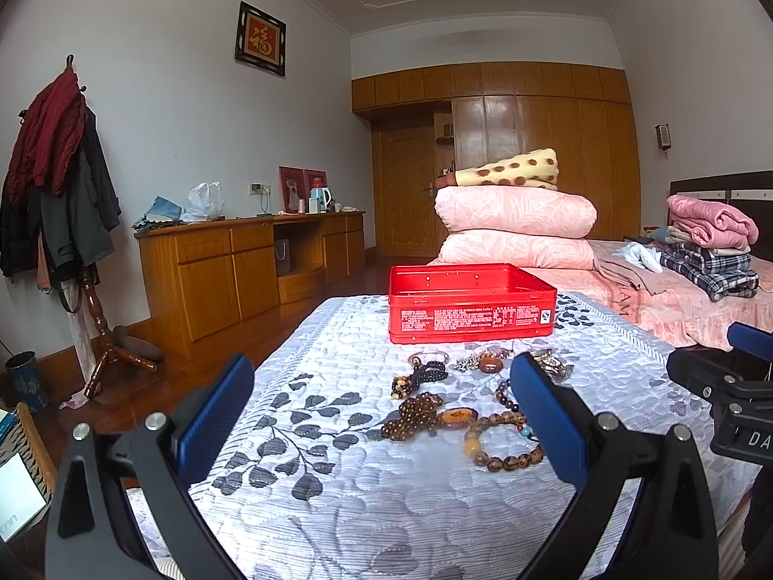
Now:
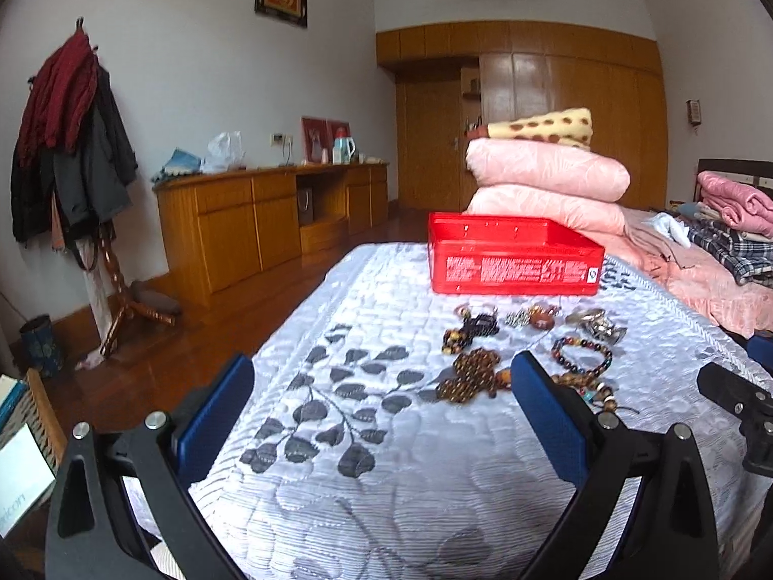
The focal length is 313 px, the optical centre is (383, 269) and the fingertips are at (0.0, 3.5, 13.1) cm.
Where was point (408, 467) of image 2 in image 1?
[351, 493]
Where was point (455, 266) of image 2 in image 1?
[409, 318]
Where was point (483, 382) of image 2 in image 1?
[422, 423]
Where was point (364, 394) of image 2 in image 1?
[318, 433]
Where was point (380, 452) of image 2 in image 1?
[328, 481]
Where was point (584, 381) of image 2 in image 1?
[520, 420]
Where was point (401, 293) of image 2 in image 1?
[361, 344]
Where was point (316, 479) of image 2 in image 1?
[273, 501]
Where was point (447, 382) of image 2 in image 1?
[390, 423]
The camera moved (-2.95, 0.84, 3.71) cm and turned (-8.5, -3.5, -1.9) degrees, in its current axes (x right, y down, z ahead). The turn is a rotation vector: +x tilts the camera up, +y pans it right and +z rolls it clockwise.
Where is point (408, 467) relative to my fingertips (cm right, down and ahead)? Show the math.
In image 1: (351, 493)
Lens distortion: too large to triangulate
Estimated depth ≈ 15.4 cm
Right of the camera ≈ 1.5 cm
Down from the camera ≈ 11.4 cm
From the fingertips = (right, down, depth) - fingertips = (1.5, 11.4, 15.4) - (0.0, 3.5, 13.1) = (1.5, 7.9, 2.3) cm
Between the fingers? no
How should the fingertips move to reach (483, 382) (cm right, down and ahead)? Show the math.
In image 1: (422, 423)
Lens distortion: too large to triangulate
Estimated depth ≈ 21.8 cm
Right of the camera ≈ 7.6 cm
Down from the camera ≈ 8.6 cm
From the fingertips = (right, down, depth) - fingertips = (7.6, 8.6, 21.8) - (0.0, 3.5, 13.1) = (7.6, 5.1, 8.7) cm
Between the fingers? no
